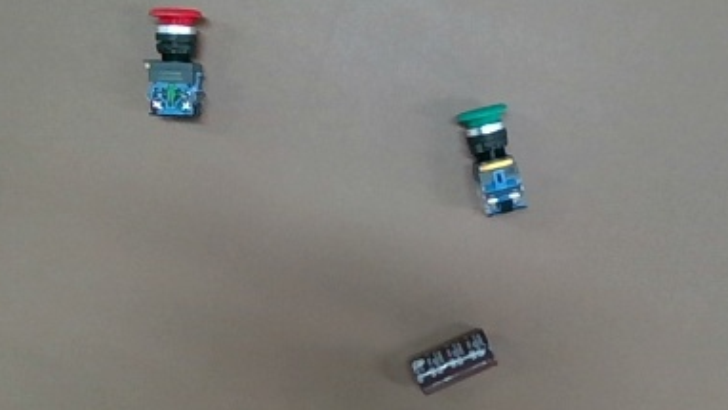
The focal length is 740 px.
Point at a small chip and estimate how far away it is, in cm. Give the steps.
Position in the image: (464, 355)
Opposite edges: (414, 378), (489, 345)
Size in the image = sqrt((489 - 414)**2 + (378 - 345)**2) = 82 px
Physical size ~ 6.2 cm
Depth = focal length * physical size / size in the image = 740 * 6.2 / 82 = 56.0 cm
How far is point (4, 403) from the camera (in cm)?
59.4
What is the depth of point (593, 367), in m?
0.579
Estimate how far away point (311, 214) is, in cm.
57.2
